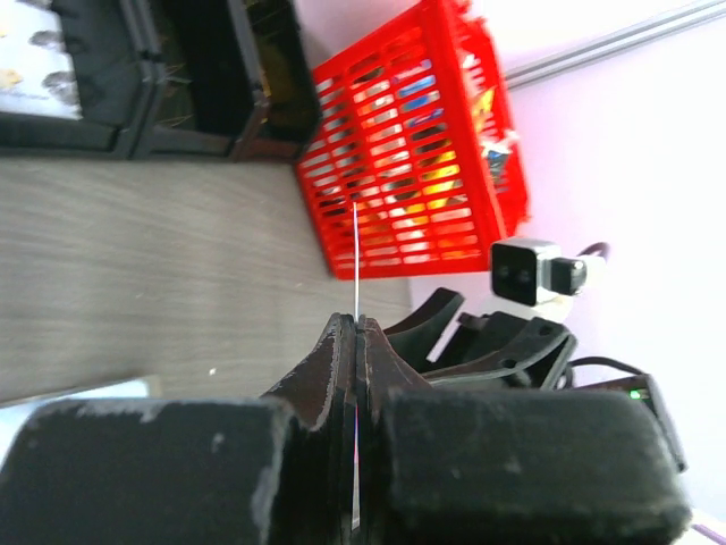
distance from camera to the spot at pixel 357,185 (mm): 538
distant one of the spot at pixel 331,257, the spot at pixel 210,334: spot at pixel 331,257
viewer distance to the spot at pixel 513,319 (mm): 284
